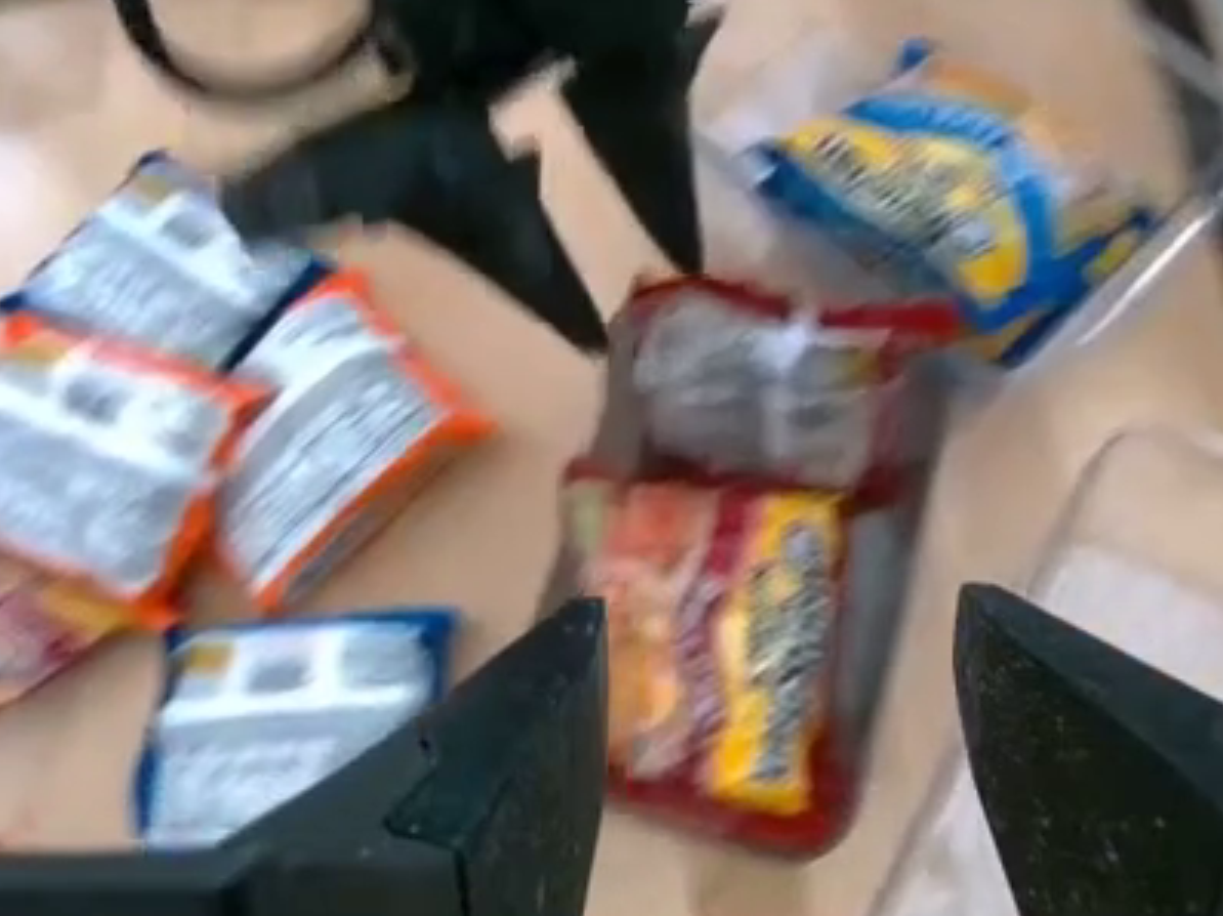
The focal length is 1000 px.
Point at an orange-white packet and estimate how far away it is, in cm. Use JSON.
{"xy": [78, 465], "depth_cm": 42.9}
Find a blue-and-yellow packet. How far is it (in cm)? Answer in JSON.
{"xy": [938, 176], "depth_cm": 39.9}
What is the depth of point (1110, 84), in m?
0.50
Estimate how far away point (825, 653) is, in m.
0.35
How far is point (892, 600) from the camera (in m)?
0.43
